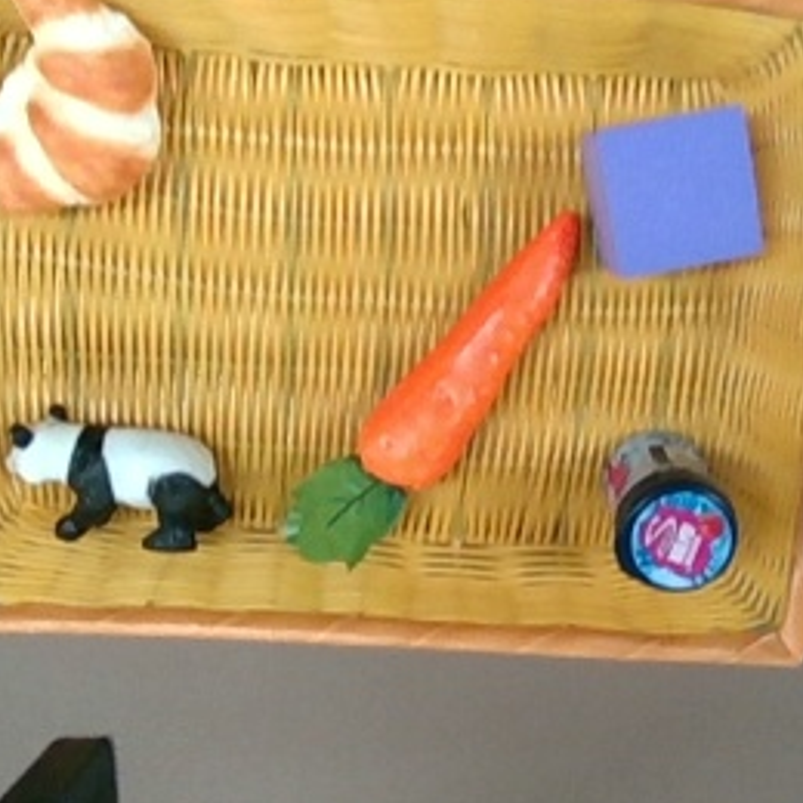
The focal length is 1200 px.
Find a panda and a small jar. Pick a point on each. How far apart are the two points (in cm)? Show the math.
Panda: at (112, 464), depth ≈ 51.3 cm
Small jar: at (674, 517), depth ≈ 47.2 cm
Difference across the image ≈ 23.7 cm
Depth difference = 51.3 - 47.2 = 4.1 cm
Distance = sqrt(difference across the image^2 + depth difference^2) = sqrt(23.7^2 + 4.1^2) = 24.1 cm
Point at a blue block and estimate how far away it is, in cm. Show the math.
Location: (674, 196)
Opposite edges: (590, 206), (755, 179)
Size in pixels = sqrt((755 - 590)^2 + (206 - 179)^2) = 167 px
Physical size ≈ 6.7 cm
Depth = focal length * physical size / size in pixels = 1200 * 6.7 / 167 = 48.1 cm
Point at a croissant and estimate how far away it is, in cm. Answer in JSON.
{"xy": [72, 131], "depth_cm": 47.5}
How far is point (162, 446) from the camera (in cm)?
51.9
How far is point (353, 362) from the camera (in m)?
0.546
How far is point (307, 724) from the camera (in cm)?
57.7
